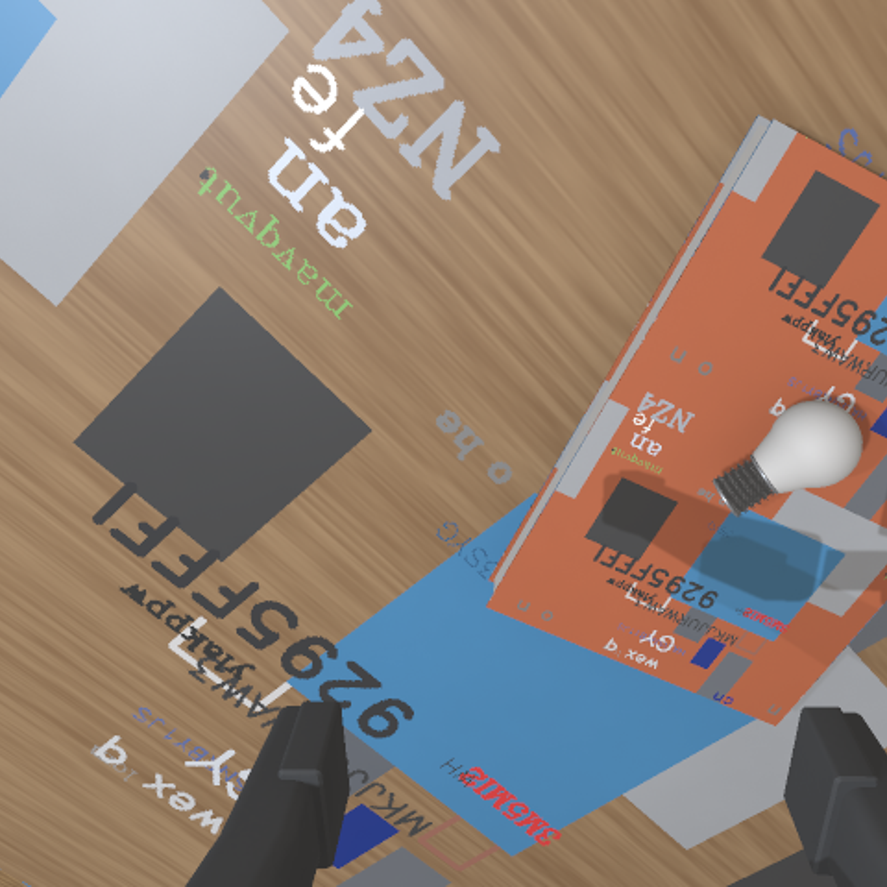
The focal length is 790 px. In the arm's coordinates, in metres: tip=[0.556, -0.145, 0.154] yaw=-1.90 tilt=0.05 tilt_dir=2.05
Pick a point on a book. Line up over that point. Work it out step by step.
Book: at (716, 379)
Going straight down, the gripper lands at: (554, 404)
Error right in the picture ~ 0.047 m
Error up in the picture ~ 0.016 m
Picture right, in the arm's axes = (cos(yaw), sin(yaw)) = (cos(-1.90), sin(-1.90)) = (-0.323, -0.946)
Picture up, in the arm's axes = (-sin(yaw), cos(yaw)) = (0.946, -0.323)
Move = error right * picture right + error up * picture up = 0.047 * (-0.323, -0.946) + 0.016 * (0.946, -0.323) = (0.000, -0.050) m
Target = tip + move = (0.556, -0.145) + (0.000, -0.050) = (0.556, -0.195) m
Length of the move = sqrt(0.000**2 + (-0.050)**2) = 0.050 m
Lined up before moving (within 0.02 m)? 0.050 >= 0.02, so no
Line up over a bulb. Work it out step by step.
Bulb: at (795, 455)
Going straight down, the gripper lands at: (554, 404)
Error right in the picture ~ 0.065 m
Error up in the picture ~ 0.003 m
Picture right, in the arm's axes = (cos(yaw), sin(yaw)) = (cos(-1.90), sin(-1.90)) = (-0.323, -0.946)
Picture up, in the arm's axes = (-sin(yaw), cos(yaw)) = (0.946, -0.323)
Move = error right * picture right + error up * picture up = 0.065 * (-0.323, -0.946) + 0.003 * (0.946, -0.323) = (-0.018, -0.062) m
Target = tip + move = (0.556, -0.145) + (-0.018, -0.062) = (0.538, -0.207) m
Length of the move = sqrt((-0.018)**2 + (-0.062)**2) = 0.065 m
Lined up before moving (within 0.02 m)? 0.065 >= 0.02, so no
